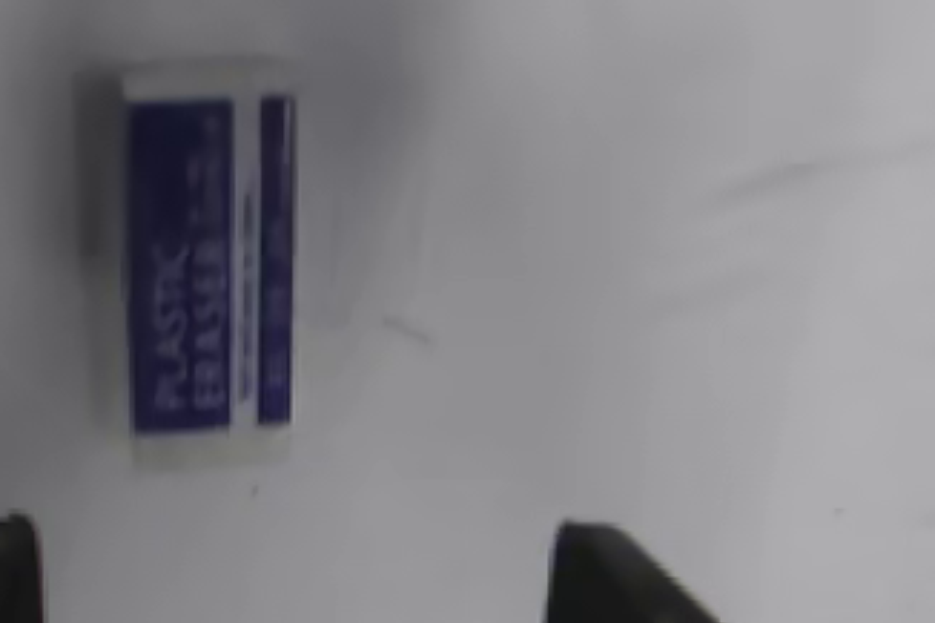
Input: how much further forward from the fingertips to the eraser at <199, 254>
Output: 5.0cm
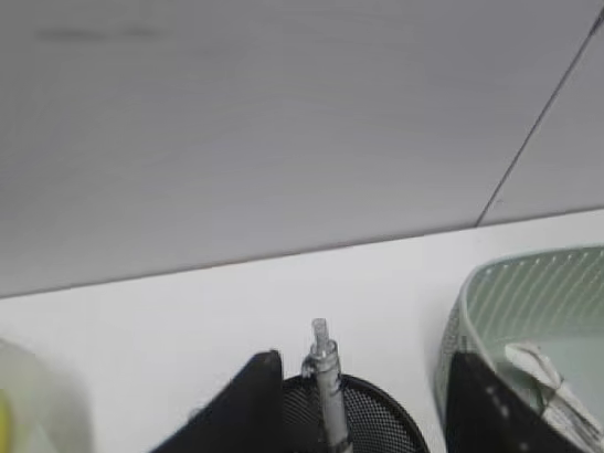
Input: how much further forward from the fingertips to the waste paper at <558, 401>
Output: 16.8cm
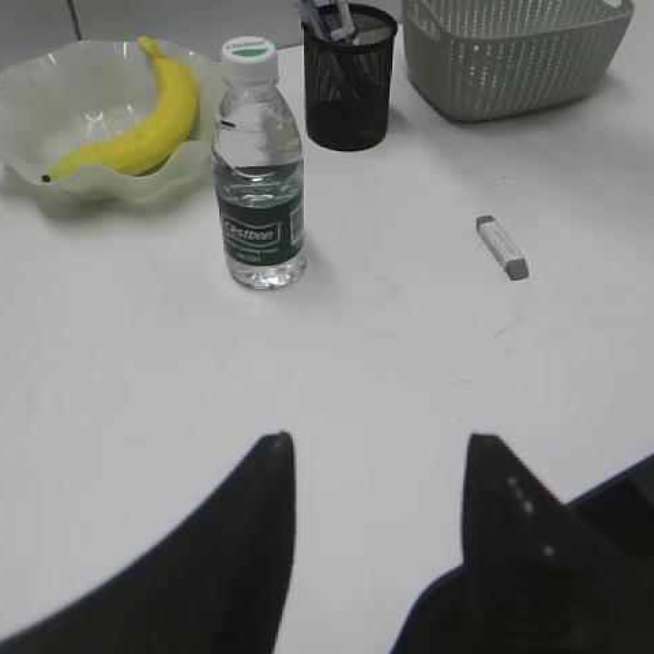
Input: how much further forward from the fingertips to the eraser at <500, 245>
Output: 40.0cm
